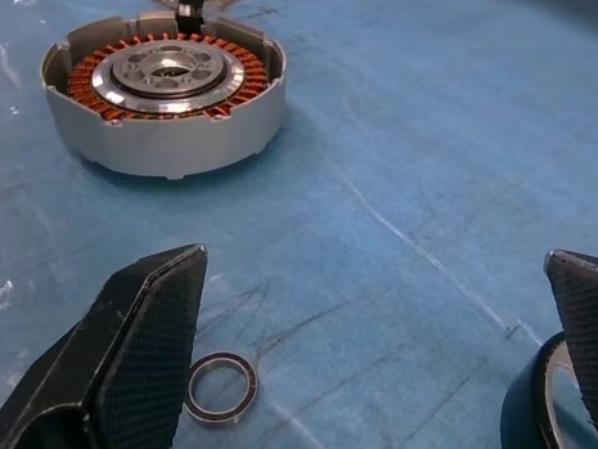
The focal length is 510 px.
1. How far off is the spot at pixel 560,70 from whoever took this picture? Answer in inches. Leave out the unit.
11.7
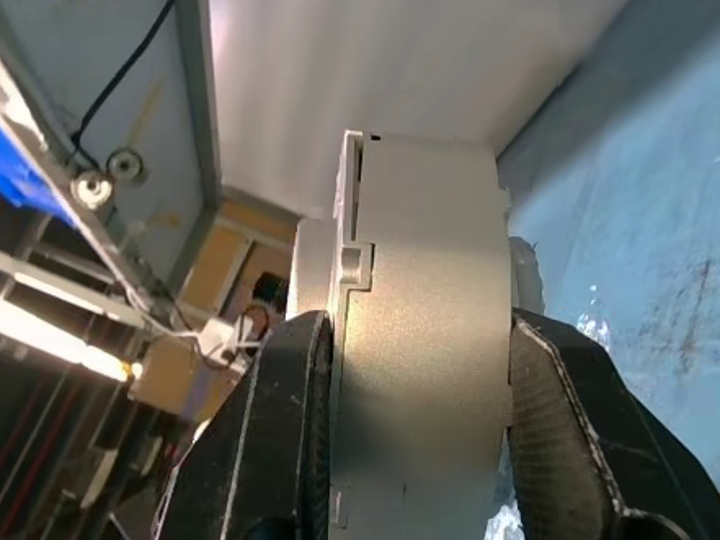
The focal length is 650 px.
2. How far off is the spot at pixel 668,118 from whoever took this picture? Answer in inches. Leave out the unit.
18.5
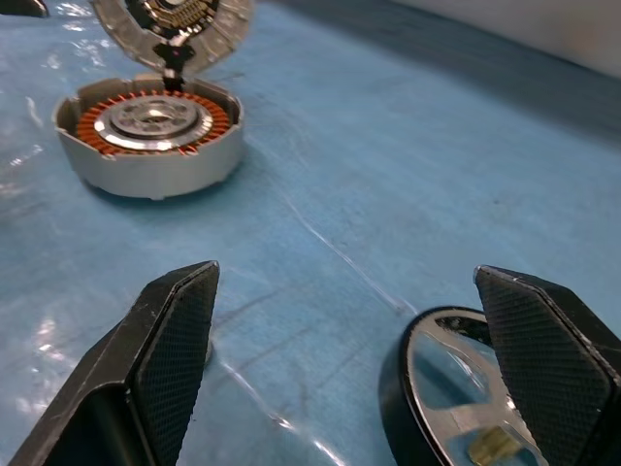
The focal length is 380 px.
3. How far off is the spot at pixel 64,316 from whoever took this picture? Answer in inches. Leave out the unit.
6.0
